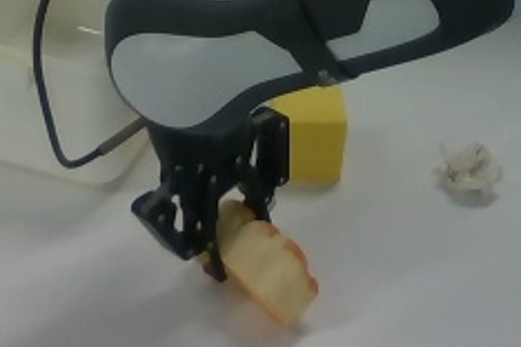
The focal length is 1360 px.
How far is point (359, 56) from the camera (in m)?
0.706
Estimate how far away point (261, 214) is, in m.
1.043
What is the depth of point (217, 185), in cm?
97.7
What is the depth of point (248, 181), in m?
1.005
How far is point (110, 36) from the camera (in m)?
0.769
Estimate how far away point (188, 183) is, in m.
0.968
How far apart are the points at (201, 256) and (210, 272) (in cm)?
1.9
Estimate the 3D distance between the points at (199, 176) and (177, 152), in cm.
3.8
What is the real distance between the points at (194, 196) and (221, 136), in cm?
6.3
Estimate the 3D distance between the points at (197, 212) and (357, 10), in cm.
35.4
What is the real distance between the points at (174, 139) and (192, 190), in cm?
5.5
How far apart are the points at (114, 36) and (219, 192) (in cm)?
25.3
